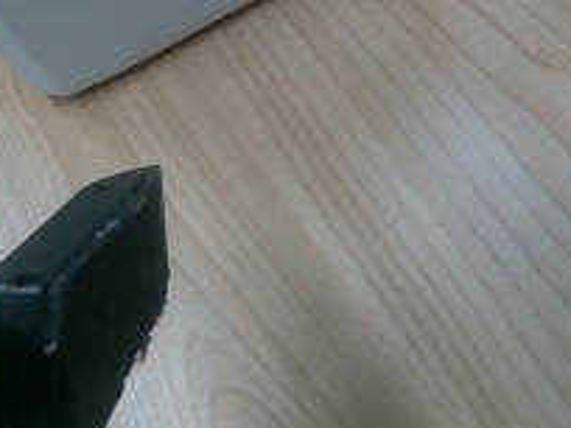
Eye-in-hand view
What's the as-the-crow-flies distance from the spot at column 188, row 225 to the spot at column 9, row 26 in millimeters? 69
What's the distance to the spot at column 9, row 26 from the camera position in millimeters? 159
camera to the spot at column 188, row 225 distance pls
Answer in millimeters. 171
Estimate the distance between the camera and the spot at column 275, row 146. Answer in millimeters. 179
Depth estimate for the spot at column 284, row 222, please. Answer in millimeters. 168
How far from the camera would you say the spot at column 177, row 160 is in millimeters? 181
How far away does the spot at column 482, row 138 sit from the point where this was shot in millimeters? 170
